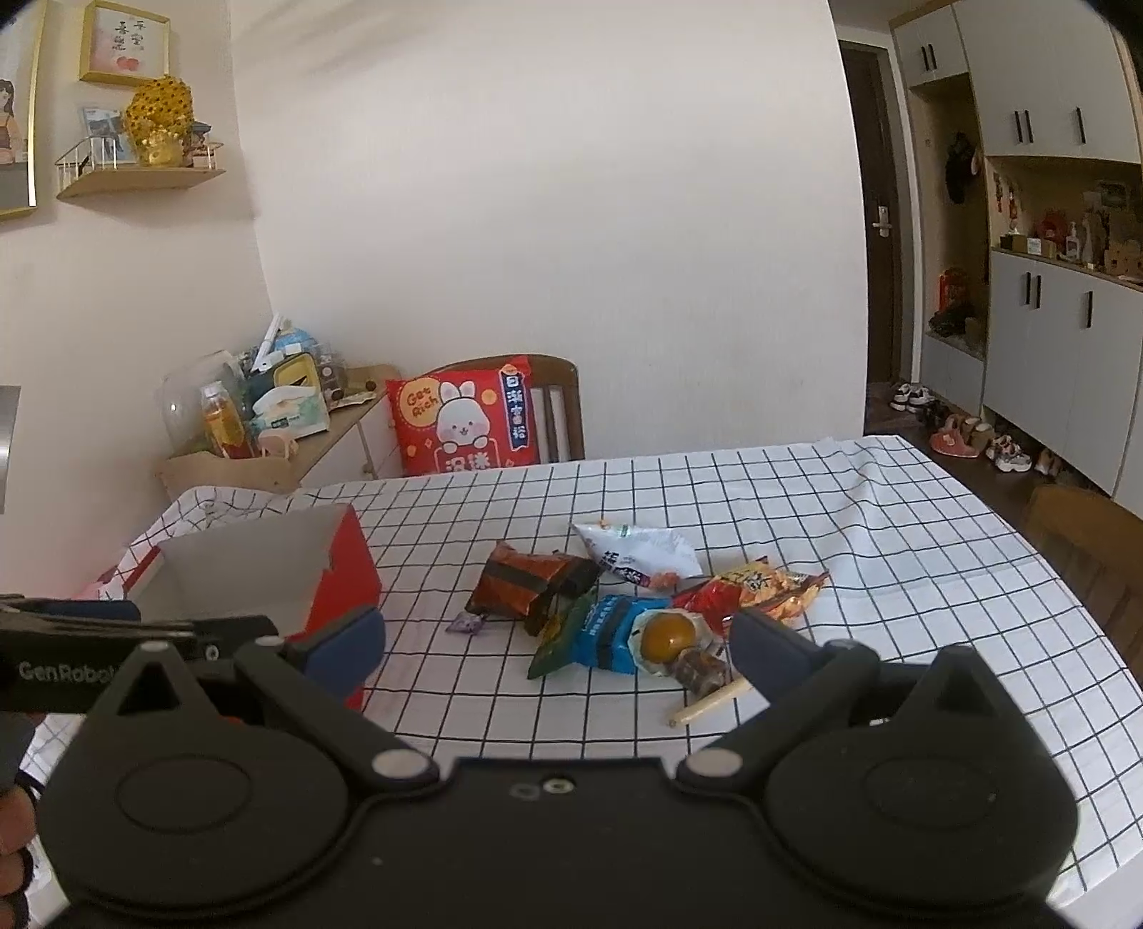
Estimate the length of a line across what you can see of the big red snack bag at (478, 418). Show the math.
Physical size ≈ 33.6 cm
Edge pixels: (396, 434), (531, 409)
Size in pixels = √((531 - 396)² + (434 - 409)²) = 137 px
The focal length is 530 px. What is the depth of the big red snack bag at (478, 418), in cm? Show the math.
Distance from the camera = focal length · physical size / size in pixels = 530 · 33.6 / 137 = 130.0 cm
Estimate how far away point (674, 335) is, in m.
1.279
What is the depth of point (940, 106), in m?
1.823
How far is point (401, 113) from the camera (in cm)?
103.3
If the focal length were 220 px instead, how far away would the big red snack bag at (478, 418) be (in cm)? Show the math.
Distance from the camera = focal length · physical size / size in pixels = 220 · 33.6 / 137 = 54.0 cm
